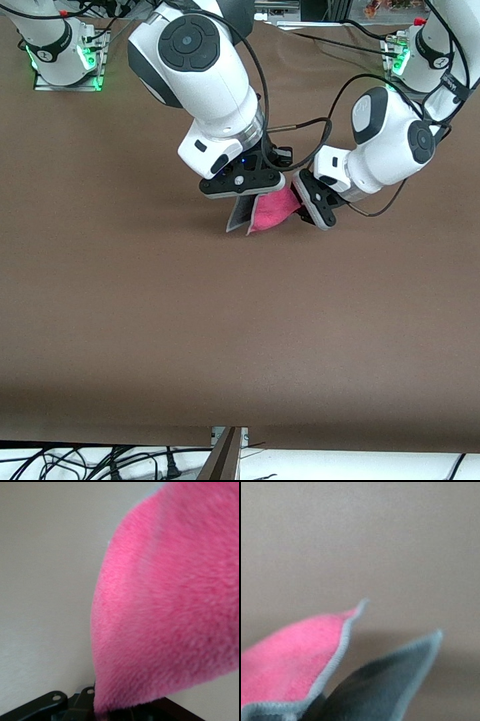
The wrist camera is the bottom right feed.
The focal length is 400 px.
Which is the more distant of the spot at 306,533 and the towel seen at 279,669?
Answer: The spot at 306,533
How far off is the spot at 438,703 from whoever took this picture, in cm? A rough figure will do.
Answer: 47 cm
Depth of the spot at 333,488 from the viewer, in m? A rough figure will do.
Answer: 0.45 m
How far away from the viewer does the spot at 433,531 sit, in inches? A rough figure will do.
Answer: 18 in
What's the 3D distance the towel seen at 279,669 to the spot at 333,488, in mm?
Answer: 312 mm
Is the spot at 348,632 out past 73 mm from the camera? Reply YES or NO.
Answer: YES
